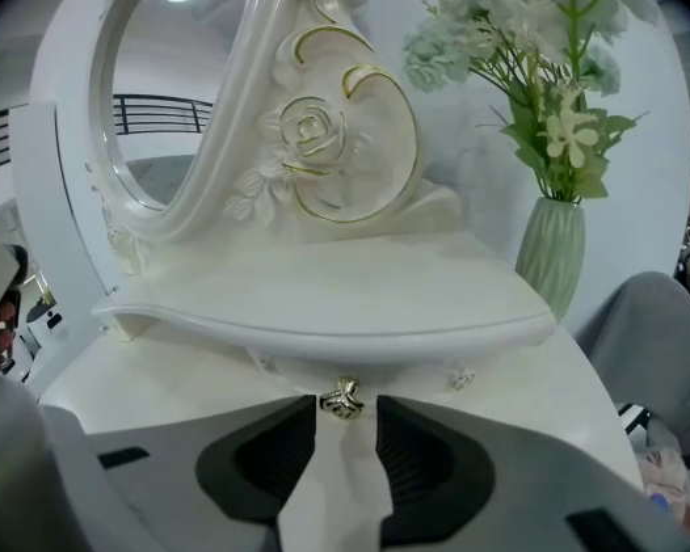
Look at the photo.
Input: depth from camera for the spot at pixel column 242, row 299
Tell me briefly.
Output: Roughly 11.3 cm.
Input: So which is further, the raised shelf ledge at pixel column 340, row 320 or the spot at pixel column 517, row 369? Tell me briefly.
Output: The spot at pixel column 517, row 369, by depth.
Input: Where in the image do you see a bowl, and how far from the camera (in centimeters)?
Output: I don't see the bowl anywhere in the frame.
